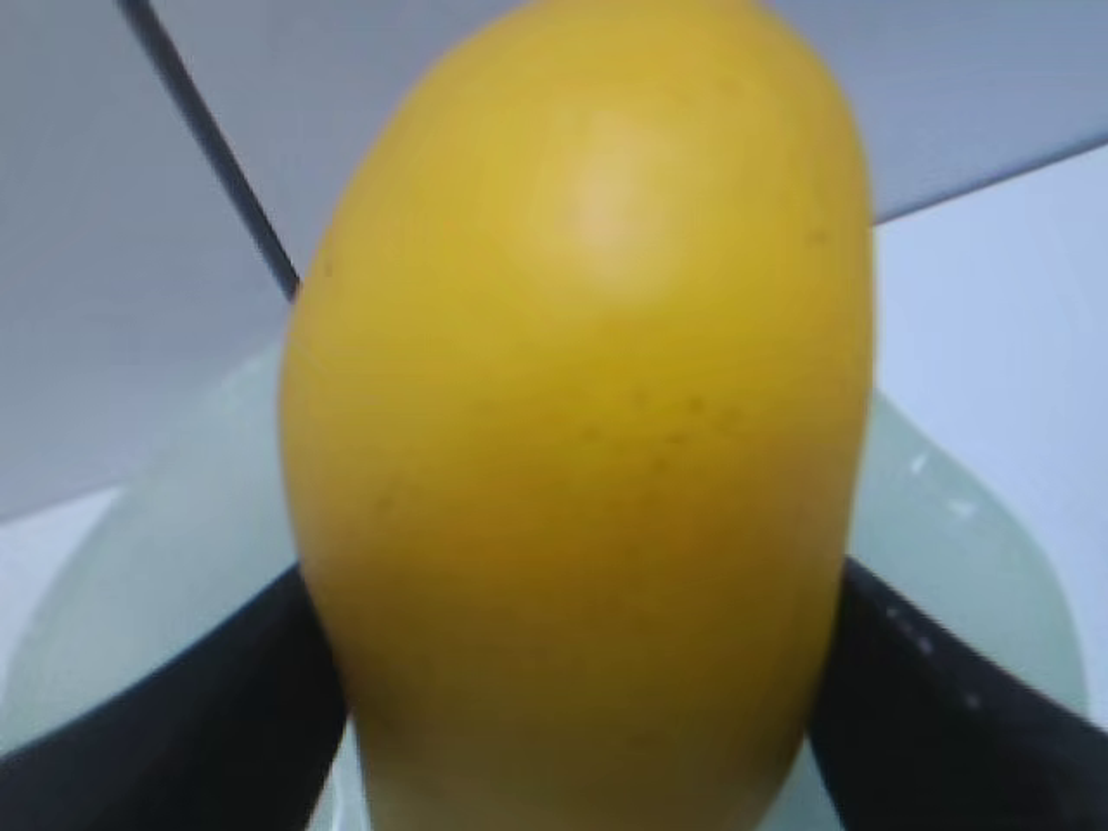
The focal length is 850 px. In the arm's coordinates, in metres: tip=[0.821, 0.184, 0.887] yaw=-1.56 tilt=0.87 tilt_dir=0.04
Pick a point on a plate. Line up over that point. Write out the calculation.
Plate: pixel (194, 537)
Where the gripper would land: (579, 737)
Offset right in the picture ≈ -0.086 m
Offset up in the picture ≈ 0.034 m
Picture right, in the arm's axes = (cos(yaw), sin(yaw)) = (cos(-1.56), sin(-1.56)) = (0.011, -1.000)
Picture up, in the arm's axes = (-sin(yaw), cos(yaw)) = (1.000, 0.011)
Move = offset right × picture right + offset up × picture up = -0.086 × (0.011, -1.000) + 0.034 × (1.000, 0.011) = (0.033, 0.086) m
Goal = tip + move = (0.821, 0.184) + (0.033, 0.086) = (0.854, 0.270) m
Distance to move = √(0.033² + 0.086²) = 0.092 m
Lined up before the move (within 0.02 m)? 0.092 ≥ 0.02, so no
